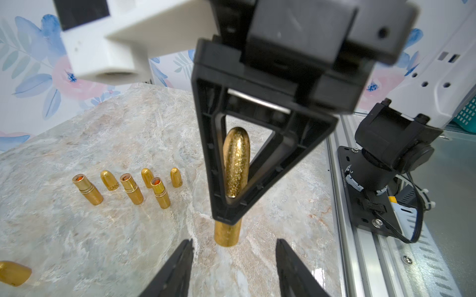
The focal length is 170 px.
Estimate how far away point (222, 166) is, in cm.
9.1
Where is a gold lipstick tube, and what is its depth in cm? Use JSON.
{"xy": [88, 190], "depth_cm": 27.4}
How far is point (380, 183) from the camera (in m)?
0.290
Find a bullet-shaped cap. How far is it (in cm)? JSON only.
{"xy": [109, 181], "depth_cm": 30.8}
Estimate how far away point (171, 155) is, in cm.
39.0
